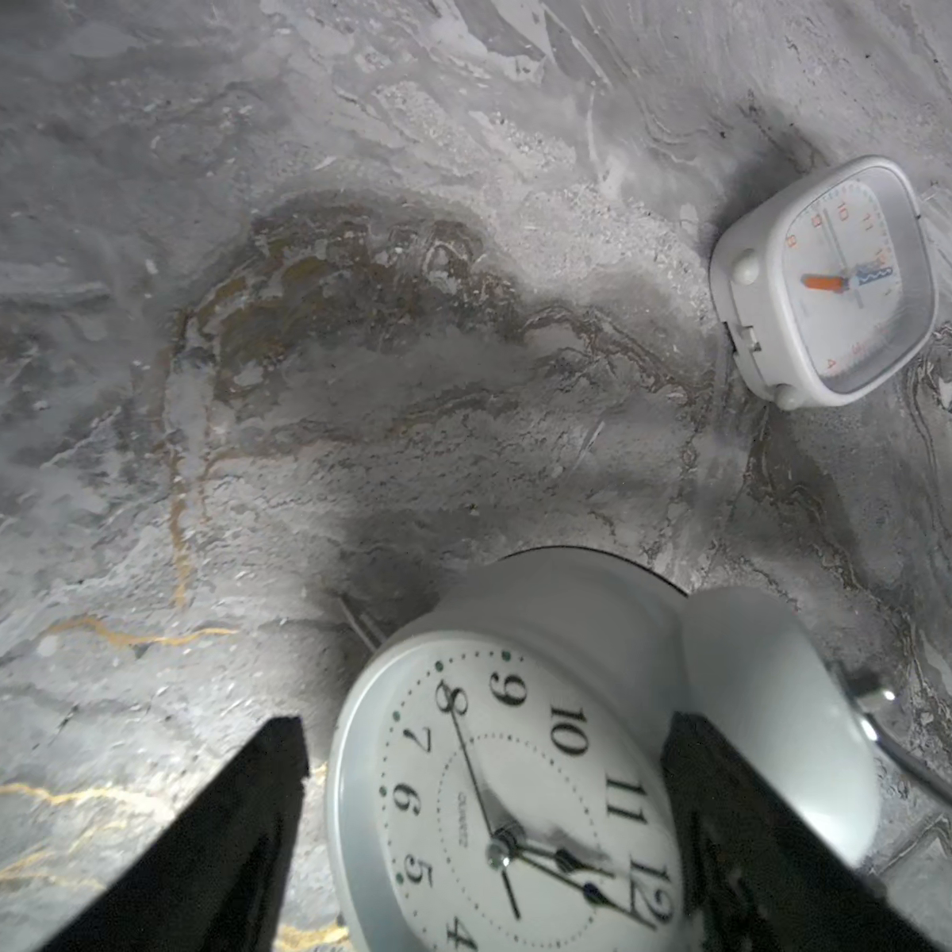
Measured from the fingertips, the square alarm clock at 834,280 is 24.5 centimeters away.
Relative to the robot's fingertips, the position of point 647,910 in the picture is lower.
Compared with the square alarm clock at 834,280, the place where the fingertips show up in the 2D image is lower.
